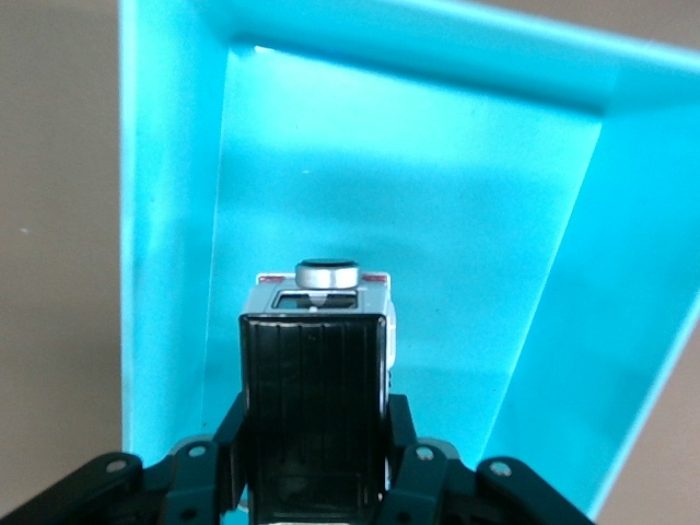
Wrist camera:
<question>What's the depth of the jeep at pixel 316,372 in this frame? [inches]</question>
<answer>about 5.0 in</answer>
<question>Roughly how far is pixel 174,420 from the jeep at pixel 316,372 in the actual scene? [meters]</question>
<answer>about 0.160 m</answer>
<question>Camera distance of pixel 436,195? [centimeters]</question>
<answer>about 25.9 cm</answer>
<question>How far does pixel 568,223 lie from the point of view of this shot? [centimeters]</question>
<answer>about 27.0 cm</answer>
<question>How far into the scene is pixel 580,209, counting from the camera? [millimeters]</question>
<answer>about 260 mm</answer>
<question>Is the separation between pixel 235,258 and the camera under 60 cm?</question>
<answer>yes</answer>
